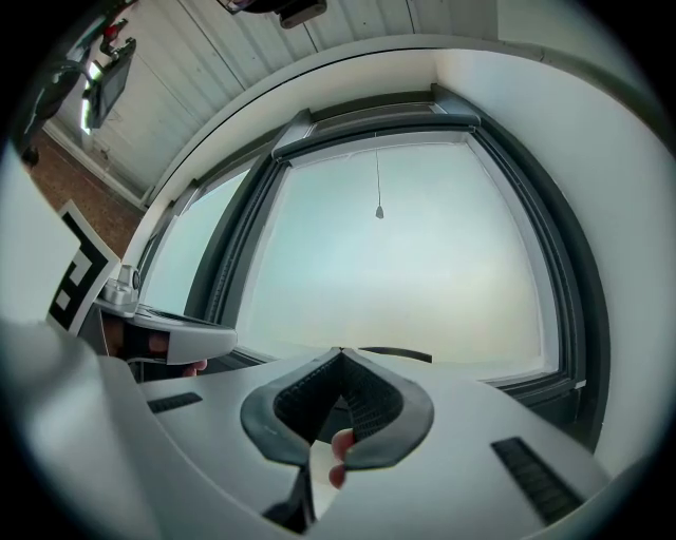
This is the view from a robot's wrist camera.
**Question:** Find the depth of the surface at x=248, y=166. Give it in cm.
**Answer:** ~95.4 cm.

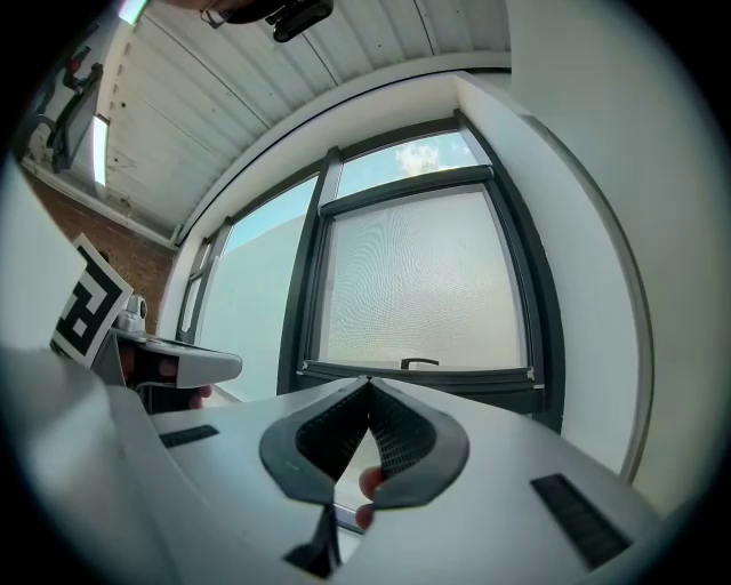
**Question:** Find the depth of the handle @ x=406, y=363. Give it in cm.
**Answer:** ~54.2 cm.

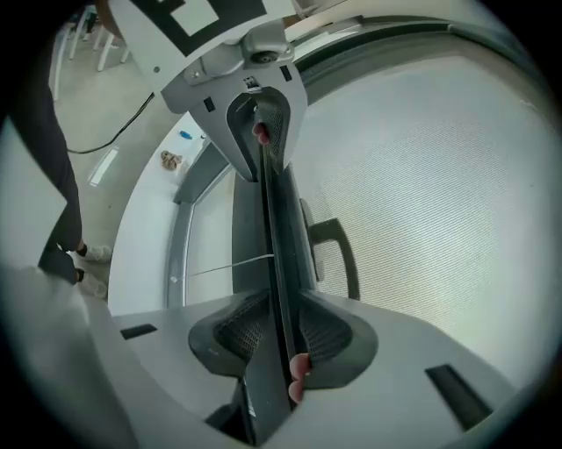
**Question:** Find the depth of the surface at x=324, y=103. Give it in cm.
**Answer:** ~29.0 cm.

